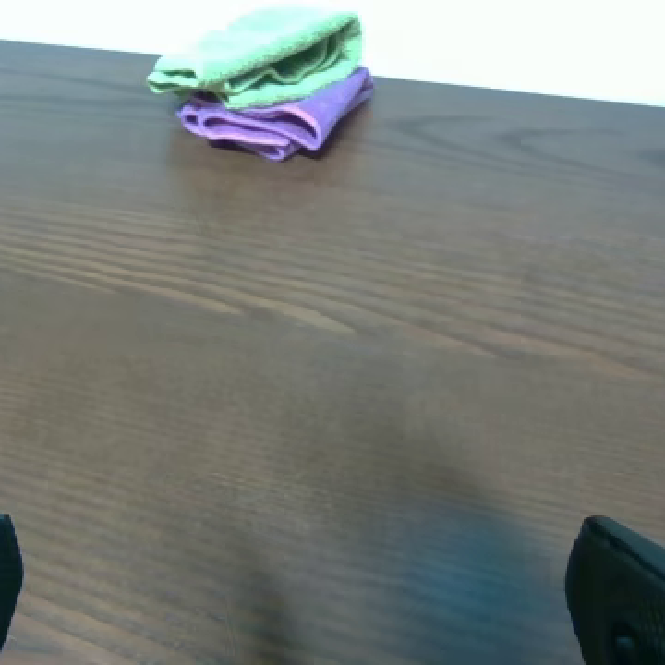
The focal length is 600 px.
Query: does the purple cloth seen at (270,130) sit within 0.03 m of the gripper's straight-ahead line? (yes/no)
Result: Yes.
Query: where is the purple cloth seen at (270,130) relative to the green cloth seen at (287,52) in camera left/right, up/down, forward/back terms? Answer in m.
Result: Left: 0.012 m; down: 0.058 m; back: 0.000 m.
